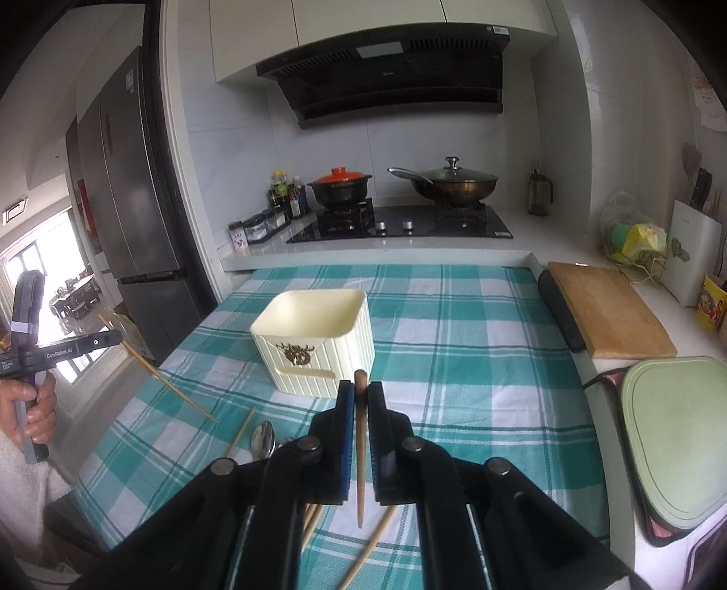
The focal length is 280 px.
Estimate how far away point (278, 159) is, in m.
1.244
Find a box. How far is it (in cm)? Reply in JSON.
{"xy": [318, 345], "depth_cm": 36.4}
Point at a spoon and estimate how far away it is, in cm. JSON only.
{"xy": [262, 438], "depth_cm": 35.4}
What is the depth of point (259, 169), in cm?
111.2
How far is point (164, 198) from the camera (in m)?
0.773
